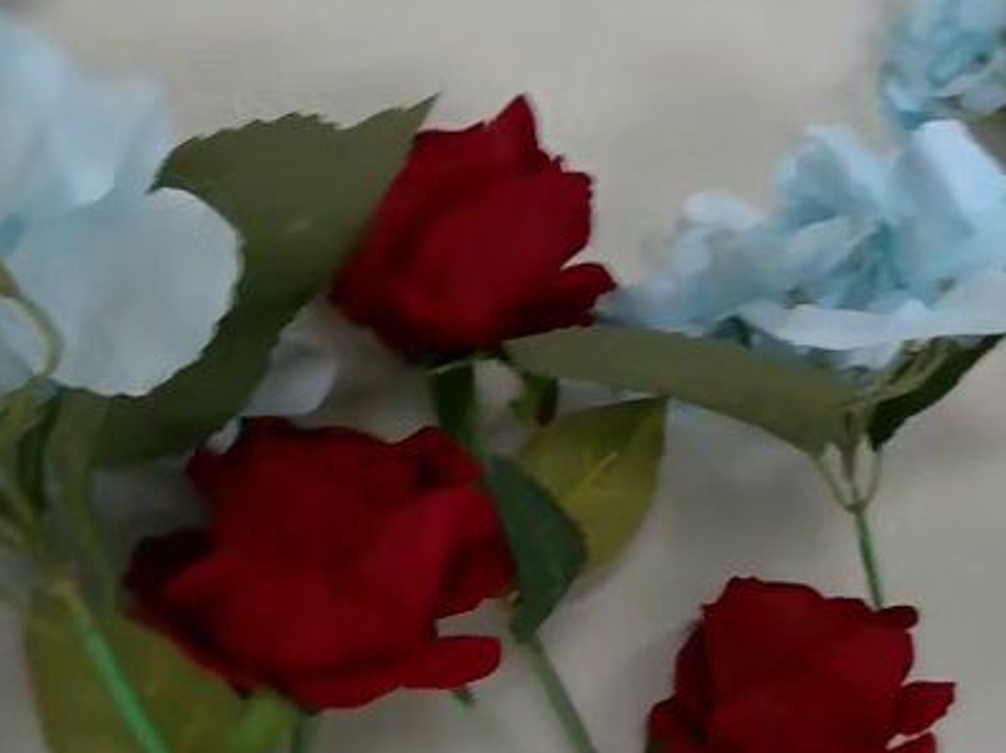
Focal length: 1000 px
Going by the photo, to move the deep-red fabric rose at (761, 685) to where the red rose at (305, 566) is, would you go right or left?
Left.

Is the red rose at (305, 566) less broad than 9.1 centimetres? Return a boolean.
True

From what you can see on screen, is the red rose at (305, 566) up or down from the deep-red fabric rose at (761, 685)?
Up.

